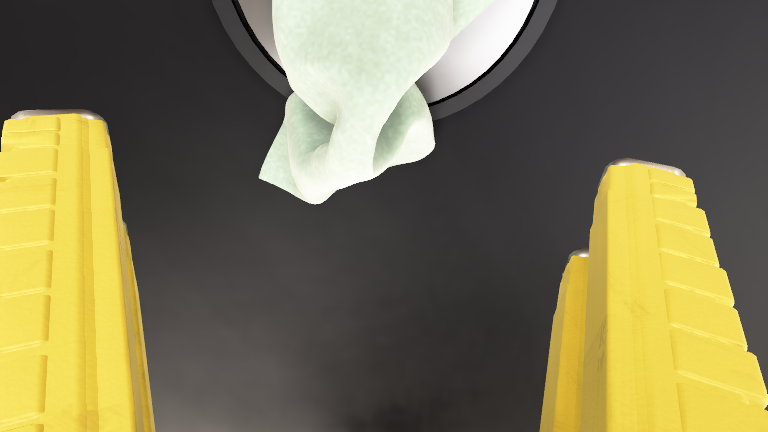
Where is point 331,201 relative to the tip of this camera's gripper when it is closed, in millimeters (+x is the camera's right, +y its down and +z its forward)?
(-26, -6, 182)

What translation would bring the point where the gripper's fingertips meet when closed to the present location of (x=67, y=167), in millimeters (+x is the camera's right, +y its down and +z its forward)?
(-55, -6, -42)

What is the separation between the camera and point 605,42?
0.28 m

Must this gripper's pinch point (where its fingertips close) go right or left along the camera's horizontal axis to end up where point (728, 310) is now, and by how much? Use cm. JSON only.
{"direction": "right", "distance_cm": 6.5}

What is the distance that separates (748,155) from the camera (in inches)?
12.65

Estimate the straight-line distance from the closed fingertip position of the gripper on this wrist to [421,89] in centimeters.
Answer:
14.0

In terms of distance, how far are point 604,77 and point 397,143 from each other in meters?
0.13

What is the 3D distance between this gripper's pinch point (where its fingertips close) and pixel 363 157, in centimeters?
6.9

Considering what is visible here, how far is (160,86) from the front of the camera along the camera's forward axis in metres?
0.29

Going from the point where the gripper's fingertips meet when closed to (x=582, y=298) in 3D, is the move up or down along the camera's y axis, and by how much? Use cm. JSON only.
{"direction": "down", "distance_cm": 2.4}

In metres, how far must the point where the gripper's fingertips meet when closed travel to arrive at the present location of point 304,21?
0.10

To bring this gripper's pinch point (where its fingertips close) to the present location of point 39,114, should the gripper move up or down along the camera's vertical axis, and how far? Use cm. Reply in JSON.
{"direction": "up", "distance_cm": 2.0}

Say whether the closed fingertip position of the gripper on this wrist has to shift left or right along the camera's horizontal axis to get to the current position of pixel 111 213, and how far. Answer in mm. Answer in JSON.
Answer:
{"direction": "left", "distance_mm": 43}

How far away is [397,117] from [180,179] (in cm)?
14.7

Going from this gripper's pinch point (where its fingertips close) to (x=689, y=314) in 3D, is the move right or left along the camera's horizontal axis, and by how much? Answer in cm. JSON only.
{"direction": "right", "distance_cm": 5.7}

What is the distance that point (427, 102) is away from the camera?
276mm

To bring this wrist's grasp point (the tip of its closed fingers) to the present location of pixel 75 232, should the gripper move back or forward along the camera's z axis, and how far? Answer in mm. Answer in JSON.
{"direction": "back", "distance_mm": 57}

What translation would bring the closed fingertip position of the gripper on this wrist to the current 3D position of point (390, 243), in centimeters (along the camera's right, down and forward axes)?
(1.0, 2.1, 20.1)

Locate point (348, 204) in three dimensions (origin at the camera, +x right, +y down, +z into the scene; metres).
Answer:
(-0.022, -0.007, 0.330)

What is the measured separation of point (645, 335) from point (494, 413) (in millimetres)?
390
